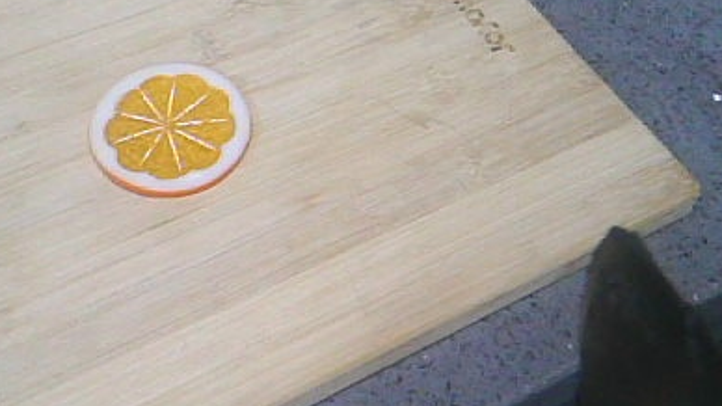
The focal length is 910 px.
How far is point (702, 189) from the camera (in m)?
0.33
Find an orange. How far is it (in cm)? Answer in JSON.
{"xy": [170, 127], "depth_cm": 32.8}
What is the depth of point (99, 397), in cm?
27.2
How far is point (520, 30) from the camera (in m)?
0.36
